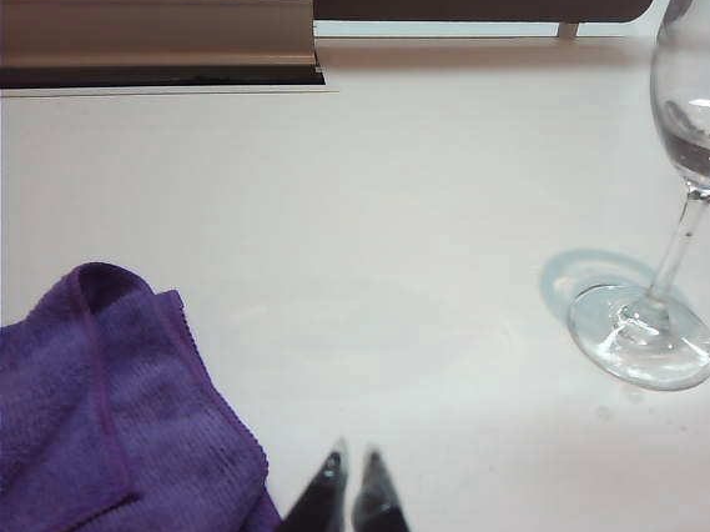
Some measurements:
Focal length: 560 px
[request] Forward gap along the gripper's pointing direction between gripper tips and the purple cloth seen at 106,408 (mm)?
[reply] around 102 mm
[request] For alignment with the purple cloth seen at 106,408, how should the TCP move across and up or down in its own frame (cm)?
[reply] left: 11.3 cm; down: 8.8 cm
